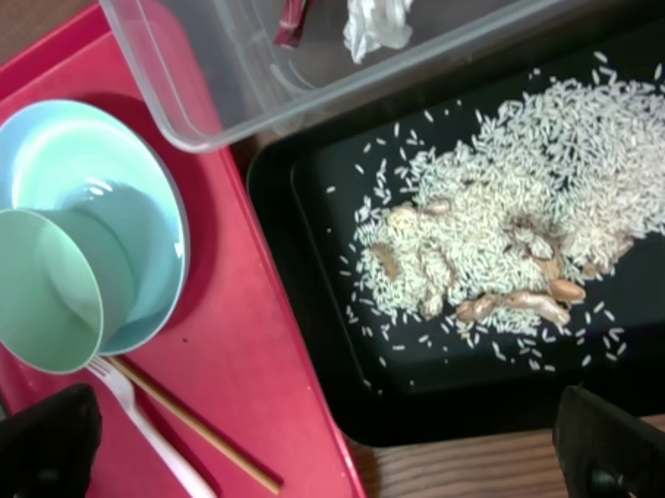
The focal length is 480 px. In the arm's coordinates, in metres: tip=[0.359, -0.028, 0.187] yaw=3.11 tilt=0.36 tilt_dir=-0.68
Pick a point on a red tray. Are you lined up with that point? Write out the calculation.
Red tray: pixel (224, 356)
Where the gripper would land: (423, 226)
Offset right in the image ≈ -0.135 m
Offset up in the image ≈ -0.105 m
Image right, in the arm's axes = (cos(yaw), sin(yaw)) = (cos(3.11), sin(3.11)) = (-1.000, 0.032)
Image up, in the arm's axes = (-sin(yaw), cos(yaw)) = (-0.032, -1.000)
Move = offset right · image right + offset up · image up = -0.135 · (-1.000, 0.032) + (-0.105) · (-0.032, -1.000) = (0.138, 0.101) m
Goal = tip + move = (0.359, -0.028) + (0.138, 0.101) = (0.497, 0.073) m
Length of the move = √(0.138² + 0.101²) = 0.171 m
Lined up (within 0.02 m)? 0.171 ≥ 0.02, so no
